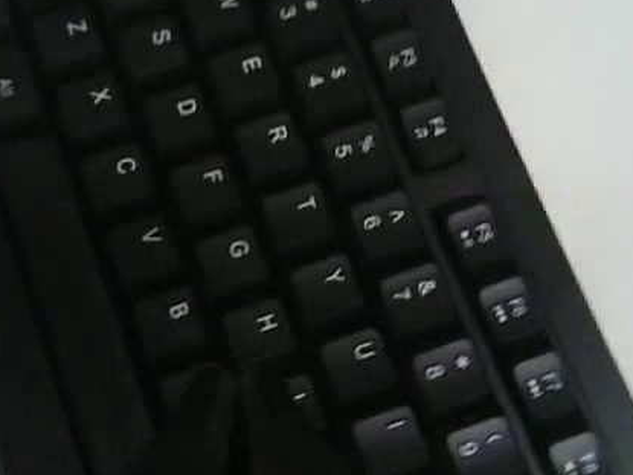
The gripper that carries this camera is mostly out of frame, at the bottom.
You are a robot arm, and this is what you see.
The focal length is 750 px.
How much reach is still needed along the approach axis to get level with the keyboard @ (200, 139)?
approx. 8cm
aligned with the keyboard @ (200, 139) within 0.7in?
nope
